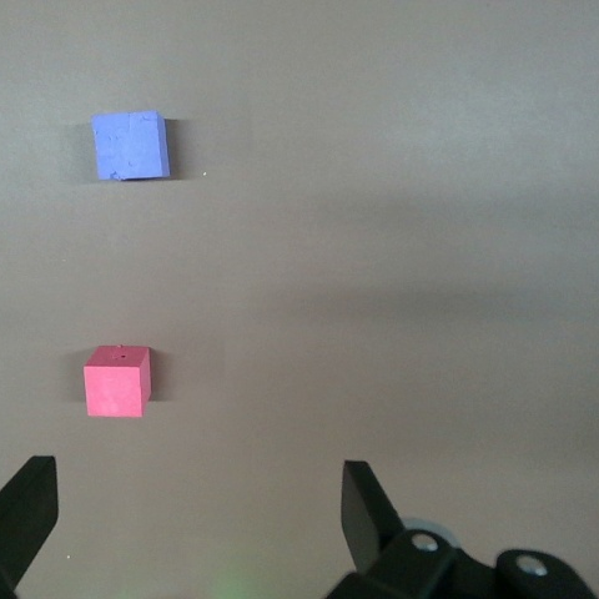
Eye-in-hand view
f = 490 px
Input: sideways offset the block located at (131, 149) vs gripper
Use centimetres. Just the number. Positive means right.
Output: -8.3
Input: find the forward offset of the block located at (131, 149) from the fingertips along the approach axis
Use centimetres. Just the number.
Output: 30.4
